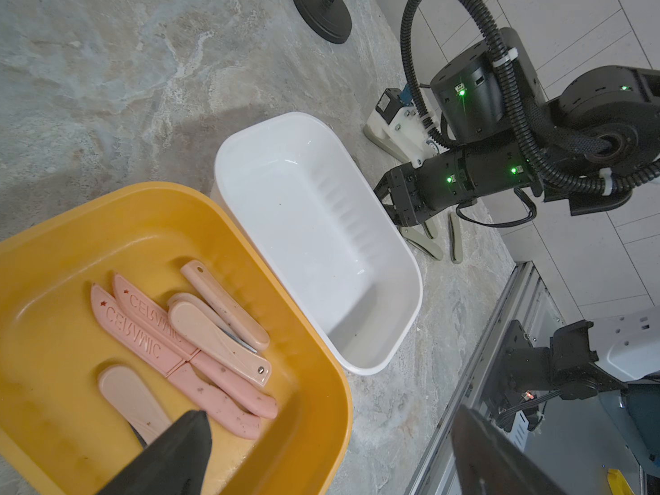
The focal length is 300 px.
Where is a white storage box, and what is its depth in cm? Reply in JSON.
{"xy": [293, 189], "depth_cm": 35.4}
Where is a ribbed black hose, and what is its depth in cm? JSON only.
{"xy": [585, 186], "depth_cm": 23.6}
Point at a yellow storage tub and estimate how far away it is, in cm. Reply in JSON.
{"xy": [18, 346], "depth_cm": 19.0}
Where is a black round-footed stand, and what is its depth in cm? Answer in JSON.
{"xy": [323, 8], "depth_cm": 48.1}
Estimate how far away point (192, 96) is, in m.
0.32
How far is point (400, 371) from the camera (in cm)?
37.3
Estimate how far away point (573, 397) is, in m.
0.43
